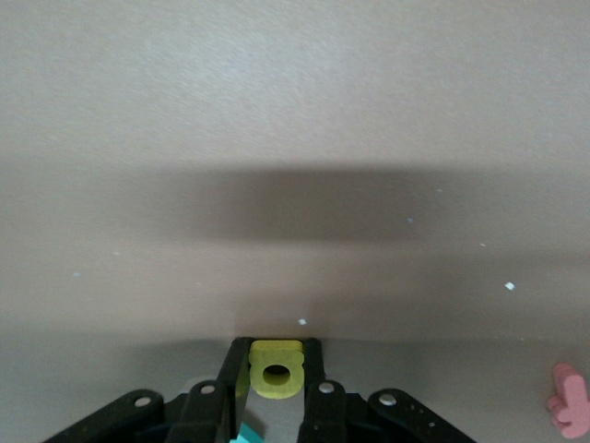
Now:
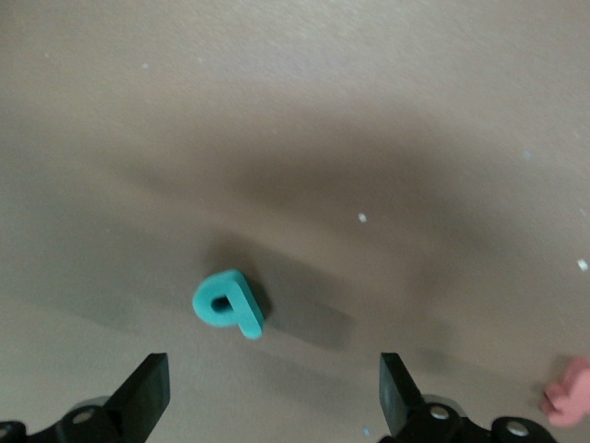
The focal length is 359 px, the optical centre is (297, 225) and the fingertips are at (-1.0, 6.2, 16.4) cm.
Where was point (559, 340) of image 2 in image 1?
[530, 357]
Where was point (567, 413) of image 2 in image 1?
[575, 424]
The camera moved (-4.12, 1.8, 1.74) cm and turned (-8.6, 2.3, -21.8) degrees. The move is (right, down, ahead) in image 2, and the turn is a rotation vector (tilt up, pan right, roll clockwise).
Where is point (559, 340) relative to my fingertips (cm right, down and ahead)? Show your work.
Same point in image 1: (530, 357)
Lens distortion: small
Corrected for the turn = (530, 357) rotated by (8.6, -2.3, 21.8) degrees = (448, 365)
Disparity in x = 448 - 559 = -111 px
Pixels from centre = 448 - 297 = 151 px
Depth = (focal length * move right - pixels from centre * move ahead) / disparity = (359 * (-4.12) - 151 * 1.74) / (-111) = (-1479.08 - 262.74) / (-111) = -1741.82 / (-111) = 15.7 cm
Right of the camera: about 11.6 cm
Down from the camera: about 5.1 cm
Offset = (right, down, depth) - fingertips = (11.6, 5.1, 15.7) - (-1.0, 6.2, 16.4) = (12.6, -1.1, -0.7) cm
Is that point where the fingertips would close? no
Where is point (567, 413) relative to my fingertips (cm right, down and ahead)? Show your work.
Same point in image 1: (575, 424)
Lens distortion: small
Corrected for the turn = (575, 424) rotated by (8.6, -2.3, 21.8) degrees = (458, 430)
Disparity in x = 458 - 567 = -109 px
Pixels from centre = 458 - 297 = 161 px
Depth = (focal length * move right - pixels from centre * move ahead) / disparity = (359 * (-4.12) - 161 * 1.74) / (-109) = (-1479.08 - 280.14) / (-109) = -1759.22 / (-109) = 16.1 cm
Right of the camera = (x - centre x) * depth / focal length = (567 - 297) * 16.1 / 359 = 12.1 cm
Down from the camera = (y - centre y) * depth / focal length = (413 - 225) * 16.1 / 359 = 8.4 cm
Offset = (right, down, depth) - fingertips = (12.1, 8.4, 16.1) - (-1.0, 6.2, 16.4) = (13.1, 2.2, -0.3) cm
Is that point where the fingertips would close? no
